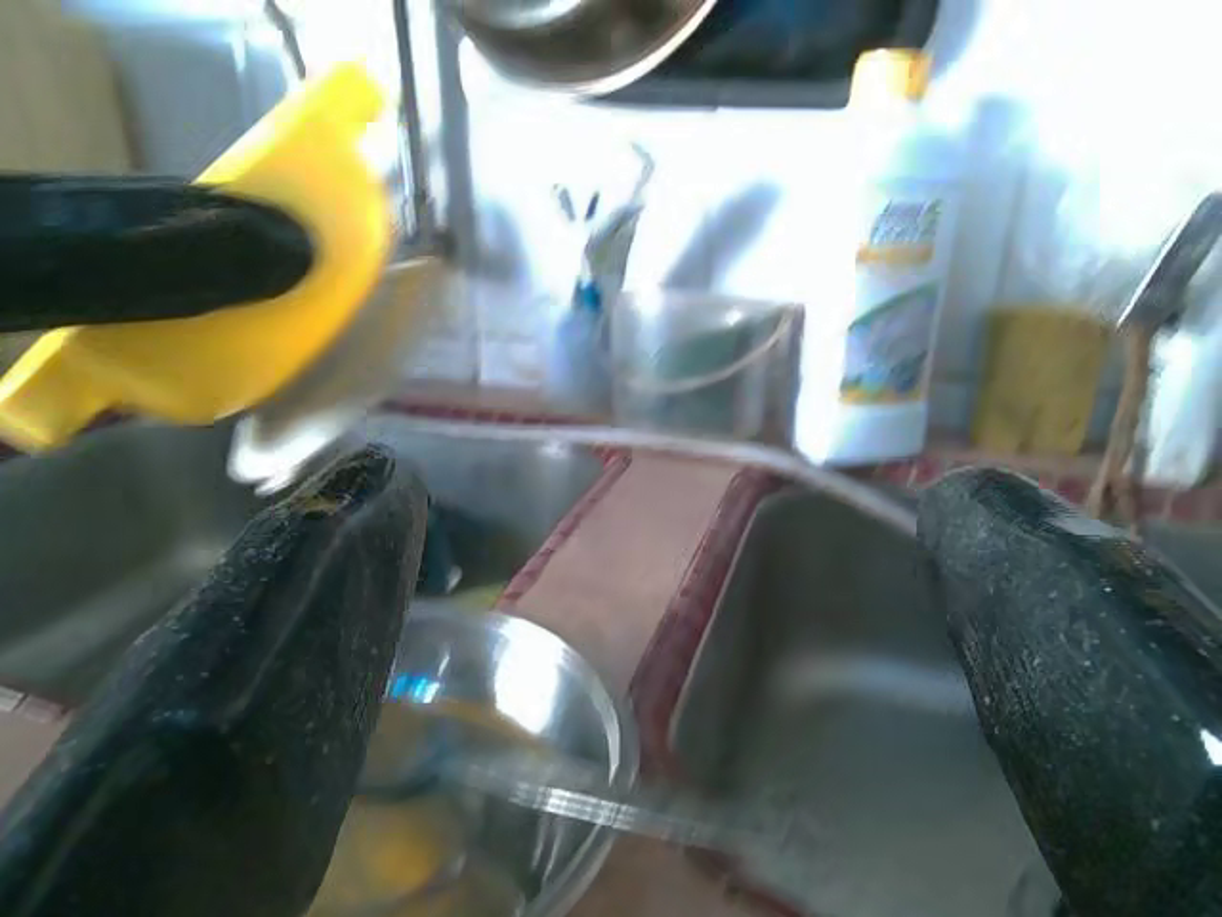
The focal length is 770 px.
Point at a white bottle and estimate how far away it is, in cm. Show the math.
Pixel: (867, 352)
Endpoints: (854, 463), (911, 53)
Apparent span = √((911 − 854)² + (463 − 53)²) = 414 px
True span ≈ 22.7 cm
Distance = focal length × true span ÷ apparent span = 770 × 22.7 ÷ 414 = 42.2 cm
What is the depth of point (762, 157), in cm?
51.6
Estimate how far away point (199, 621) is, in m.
0.061
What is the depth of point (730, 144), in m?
0.520
